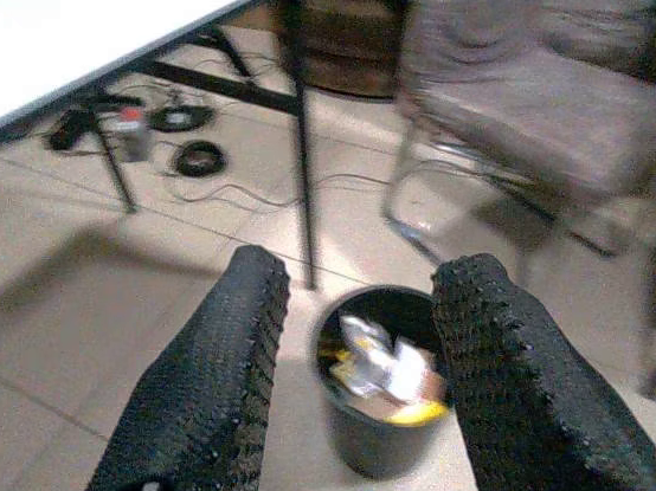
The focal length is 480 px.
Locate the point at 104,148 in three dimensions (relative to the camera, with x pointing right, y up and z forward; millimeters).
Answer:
(-538, 234, 1150)

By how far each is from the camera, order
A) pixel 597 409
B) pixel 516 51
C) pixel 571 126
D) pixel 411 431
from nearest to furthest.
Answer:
pixel 597 409 → pixel 411 431 → pixel 571 126 → pixel 516 51

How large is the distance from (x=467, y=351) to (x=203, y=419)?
4.8 cm

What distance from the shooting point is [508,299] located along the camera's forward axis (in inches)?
3.06

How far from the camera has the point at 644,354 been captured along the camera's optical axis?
3.115 feet

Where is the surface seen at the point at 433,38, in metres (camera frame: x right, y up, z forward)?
(0.200, 0.392, 0.899)

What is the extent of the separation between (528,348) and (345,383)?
0.730m

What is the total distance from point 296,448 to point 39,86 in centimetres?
69.9

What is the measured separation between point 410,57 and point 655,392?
29.75 inches

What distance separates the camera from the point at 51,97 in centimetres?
35.1

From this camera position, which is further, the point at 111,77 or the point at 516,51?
the point at 516,51

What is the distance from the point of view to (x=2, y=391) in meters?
0.925

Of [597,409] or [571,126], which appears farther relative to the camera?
[571,126]

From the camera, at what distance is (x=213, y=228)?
1227 millimetres

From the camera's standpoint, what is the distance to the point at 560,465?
0.059 m

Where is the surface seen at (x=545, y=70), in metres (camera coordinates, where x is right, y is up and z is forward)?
(0.442, 0.357, 0.970)

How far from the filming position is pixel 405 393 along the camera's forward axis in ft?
2.351

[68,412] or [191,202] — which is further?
[191,202]

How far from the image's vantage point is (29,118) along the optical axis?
13.65 inches

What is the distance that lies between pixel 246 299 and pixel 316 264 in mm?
951

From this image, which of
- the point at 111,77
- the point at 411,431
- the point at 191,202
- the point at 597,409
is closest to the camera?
the point at 597,409

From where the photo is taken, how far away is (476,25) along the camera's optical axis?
0.942 m
